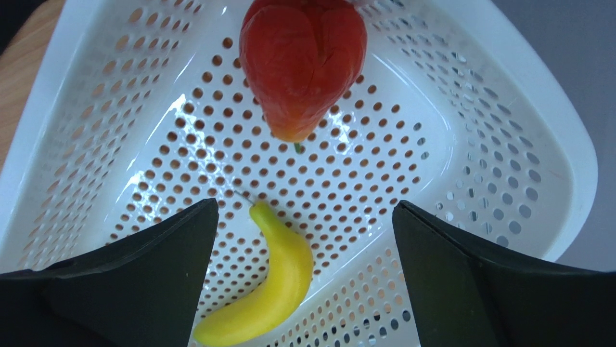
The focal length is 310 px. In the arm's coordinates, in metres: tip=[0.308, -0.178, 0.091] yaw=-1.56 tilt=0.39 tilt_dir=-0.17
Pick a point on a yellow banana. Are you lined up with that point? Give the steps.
Yellow banana: pixel (249, 318)
Where the gripper would land: (296, 146)
Offset right in the picture ~ -0.046 m
Offset up in the picture ~ -0.146 m
Picture right, in the arm's axes = (cos(yaw), sin(yaw)) = (cos(-1.56), sin(-1.56)) = (0.011, -1.000)
Picture up, in the arm's axes = (-sin(yaw), cos(yaw)) = (1.000, 0.011)
Move = offset right * picture right + offset up * picture up = -0.046 * (0.011, -1.000) + (-0.146) * (1.000, 0.011) = (-0.147, 0.044) m
New position = tip + move = (0.308, -0.178) + (-0.147, 0.044) = (0.161, -0.134) m
Distance to move = sqrt((-0.147)**2 + 0.044**2) = 0.153 m
Lined up (within 0.02 m)? 0.153 >= 0.02, so no
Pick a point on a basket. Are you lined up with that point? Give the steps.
Basket: pixel (452, 134)
Where the gripper would land: (296, 146)
Offset right in the picture ~ 0.109 m
Offset up in the picture ~ 0.005 m
Picture right, in the arm's axes = (cos(yaw), sin(yaw)) = (cos(-1.56), sin(-1.56)) = (0.011, -1.000)
Picture up, in the arm's axes = (-sin(yaw), cos(yaw)) = (1.000, 0.011)
Move = offset right * picture right + offset up * picture up = 0.109 * (0.011, -1.000) + 0.005 * (1.000, 0.011) = (0.006, -0.109) m
New position = tip + move = (0.308, -0.178) + (0.006, -0.109) = (0.314, -0.287) m
Distance to move = sqrt(0.006**2 + (-0.109)**2) = 0.109 m
Lined up (within 0.02 m)? 0.109 >= 0.02, so no
